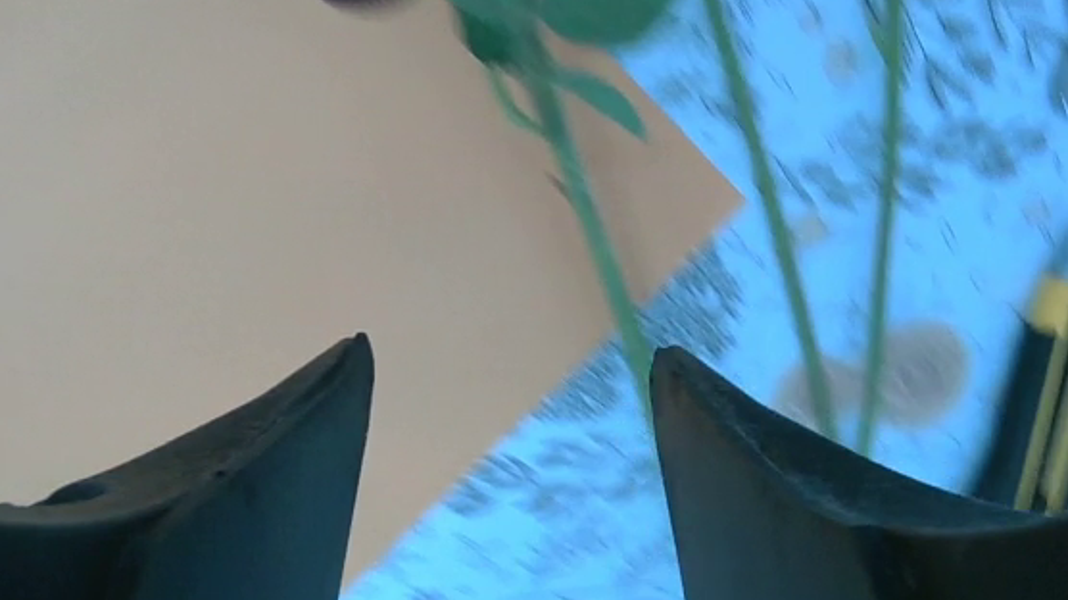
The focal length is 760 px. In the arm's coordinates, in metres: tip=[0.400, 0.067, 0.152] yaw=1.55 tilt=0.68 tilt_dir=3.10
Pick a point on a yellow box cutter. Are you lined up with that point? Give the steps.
Yellow box cutter: pixel (1049, 402)
Where the gripper would land if it went straight down: (507, 244)
Gap right in the image ≈ 0.212 m
Gap up in the image ≈ -0.062 m
Image right, in the arm's axes = (cos(yaw), sin(yaw)) = (cos(1.55), sin(1.55)) = (0.021, 1.000)
Image up, in the arm's axes = (-sin(yaw), cos(yaw)) = (-1.000, 0.021)
Move = gap right * image right + gap up * image up = 0.212 * (0.021, 1.000) + (-0.062) * (-1.000, 0.021) = (0.066, 0.211) m
Goal = tip + move = (0.400, 0.067) + (0.066, 0.211) = (0.466, 0.278) m
Distance to move = sqrt(0.066^2 + 0.211^2) = 0.221 m
Lined up (within 0.02 m)? 0.221 >= 0.02, so no
